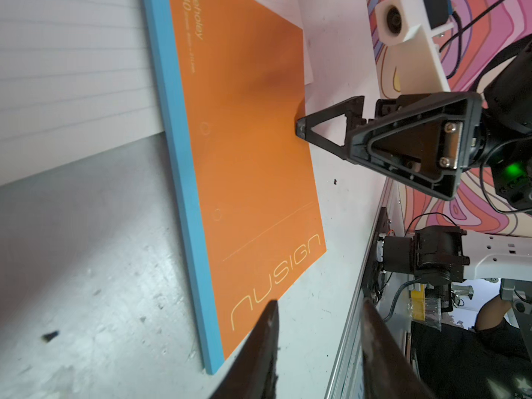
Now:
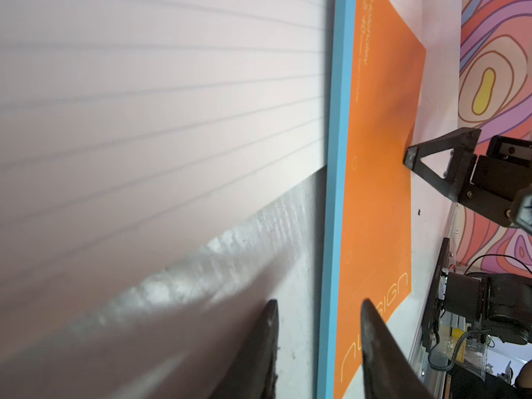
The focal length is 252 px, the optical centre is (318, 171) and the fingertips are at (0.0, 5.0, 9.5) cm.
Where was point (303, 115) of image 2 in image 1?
[119, 83]
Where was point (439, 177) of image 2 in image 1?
[335, 144]
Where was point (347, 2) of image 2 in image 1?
out of view
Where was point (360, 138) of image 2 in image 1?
[210, 106]
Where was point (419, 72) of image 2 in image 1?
[298, 50]
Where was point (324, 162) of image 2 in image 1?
[161, 128]
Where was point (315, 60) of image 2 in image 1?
[129, 35]
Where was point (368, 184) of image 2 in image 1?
[240, 151]
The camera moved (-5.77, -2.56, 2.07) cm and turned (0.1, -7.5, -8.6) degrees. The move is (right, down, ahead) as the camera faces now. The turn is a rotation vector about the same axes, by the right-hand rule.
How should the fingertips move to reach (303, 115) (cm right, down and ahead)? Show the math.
Same point in image 1: (119, 83)
Lens distortion: small
Without the rotation = (119, 83) rotated by (-0.1, 7.5, 8.6) degrees = (181, 67)
Disparity in x = 181 - 303 = -122 px
Pixels from centre = 181 - 318 = -137 px
Depth = (focal length × move right - pixels from centre × move ahead) / disparity = (252 × (-5.77) - (-137) × 2.07) / (-122) = (-1454.04 - (-283.59)) / (-122) = -1170.45 / (-122) = 9.6 cm
Right of the camera = (x - centre x) × depth / focal length = (303 - 318) × 9.6 / 252 = -0.6 cm
Down from the camera = (y - centre y) × depth / focal length = (115 - 171) × 9.6 / 252 = -2.1 cm
Offset = (right, down, depth) - fingertips = (-0.6, -2.1, 9.6) - (0.0, 5.0, 9.5) = (-0.6, -7.1, 0.1) cm
Between the fingers? no
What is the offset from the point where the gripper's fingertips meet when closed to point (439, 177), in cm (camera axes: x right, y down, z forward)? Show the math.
Same point in image 1: (335, 144)
Lens distortion: small
Without the rotation = (335, 144) rotated by (-0.1, 7.5, 8.6) degrees = (372, 149)
Disparity in x = 372 - 439 = -67 px
Pixels from centre = 372 - 318 = 54 px
Depth = (focal length × move right - pixels from centre × move ahead) / disparity = (252 × (-5.77) - 54 × 2.07) / (-67) = (-1454.04 - 111.78) / (-67) = -1565.82 / (-67) = 23.4 cm
Right of the camera = (x - centre x) × depth / focal length = (439 - 318) × 23.4 / 252 = 11.2 cm
Down from the camera = (y - centre y) × depth / focal length = (177 - 171) × 23.4 / 252 = 0.6 cm
Offset = (right, down, depth) - fingertips = (11.2, 0.6, 23.4) - (0.0, 5.0, 9.5) = (11.2, -4.4, 13.9) cm
Between the fingers? no
